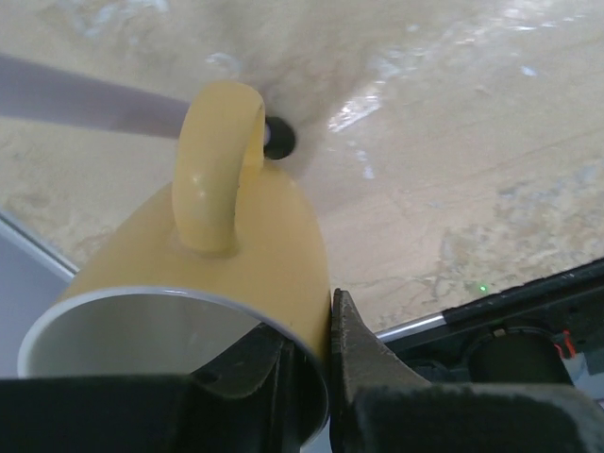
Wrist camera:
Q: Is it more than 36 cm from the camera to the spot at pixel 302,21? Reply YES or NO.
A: NO
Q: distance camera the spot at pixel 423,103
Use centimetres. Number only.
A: 19.0
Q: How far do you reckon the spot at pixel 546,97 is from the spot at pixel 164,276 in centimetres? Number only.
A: 18.7
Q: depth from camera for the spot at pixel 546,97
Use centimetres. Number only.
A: 18.3
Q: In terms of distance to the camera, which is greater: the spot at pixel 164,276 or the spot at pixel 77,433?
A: spot at pixel 164,276
